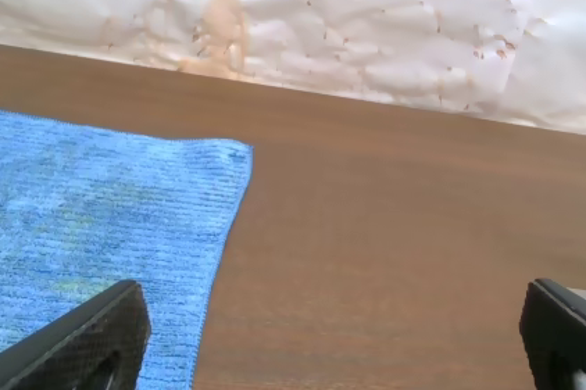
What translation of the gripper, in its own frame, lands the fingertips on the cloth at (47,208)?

22.5 centimetres to the left, then 12.5 centimetres down, then 19.9 centimetres forward

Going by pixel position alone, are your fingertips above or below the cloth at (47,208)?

Below

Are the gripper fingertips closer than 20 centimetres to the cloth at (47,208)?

No

